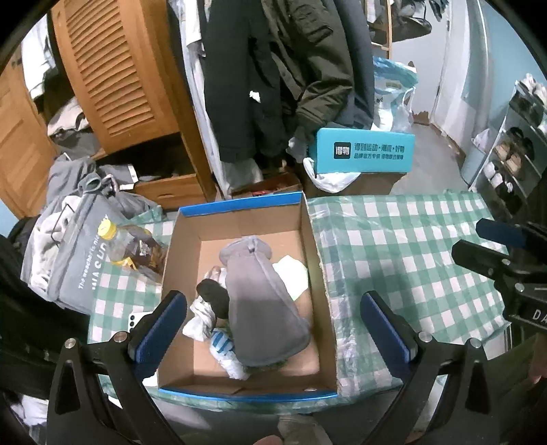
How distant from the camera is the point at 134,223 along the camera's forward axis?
49.6 centimetres

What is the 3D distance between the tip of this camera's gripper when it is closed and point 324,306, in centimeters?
15.1

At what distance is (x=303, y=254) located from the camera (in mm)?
399

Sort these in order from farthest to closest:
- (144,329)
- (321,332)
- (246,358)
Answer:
(321,332) > (246,358) > (144,329)

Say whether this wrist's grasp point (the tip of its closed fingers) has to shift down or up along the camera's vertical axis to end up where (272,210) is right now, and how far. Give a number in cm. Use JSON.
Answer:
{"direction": "up", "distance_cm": 7.0}

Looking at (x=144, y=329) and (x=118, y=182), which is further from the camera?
(x=118, y=182)

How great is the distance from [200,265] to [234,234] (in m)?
0.10

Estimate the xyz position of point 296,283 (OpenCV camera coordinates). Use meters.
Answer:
(0.042, 0.092, 0.358)

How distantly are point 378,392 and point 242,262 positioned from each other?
1.043 ft

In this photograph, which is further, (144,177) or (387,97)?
(144,177)

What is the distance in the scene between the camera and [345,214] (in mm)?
431

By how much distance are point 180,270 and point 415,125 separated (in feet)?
6.72

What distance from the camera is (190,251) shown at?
1.247ft

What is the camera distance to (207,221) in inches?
15.22

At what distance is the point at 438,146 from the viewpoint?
1199mm

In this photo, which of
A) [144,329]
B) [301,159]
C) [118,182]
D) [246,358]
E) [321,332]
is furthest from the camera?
[118,182]

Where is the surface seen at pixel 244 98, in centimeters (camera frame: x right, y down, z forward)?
(-7.7, -36.1, 48.5)

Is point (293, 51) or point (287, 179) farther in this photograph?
point (287, 179)

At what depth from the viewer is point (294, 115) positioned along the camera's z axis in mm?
608

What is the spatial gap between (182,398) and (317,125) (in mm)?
679

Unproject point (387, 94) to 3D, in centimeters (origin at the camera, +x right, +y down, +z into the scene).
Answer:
(34.1, -40.5, 45.6)

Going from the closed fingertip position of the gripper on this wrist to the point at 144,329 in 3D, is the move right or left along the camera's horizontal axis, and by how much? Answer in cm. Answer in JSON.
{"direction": "left", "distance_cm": 5.2}

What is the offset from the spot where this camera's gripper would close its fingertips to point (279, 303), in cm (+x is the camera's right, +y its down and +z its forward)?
(1.1, 7.1, 16.2)

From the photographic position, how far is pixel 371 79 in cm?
40.8

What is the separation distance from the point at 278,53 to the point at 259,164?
51.6 centimetres

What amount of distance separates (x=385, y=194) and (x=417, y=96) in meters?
1.35

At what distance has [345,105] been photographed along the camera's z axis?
1.640 ft
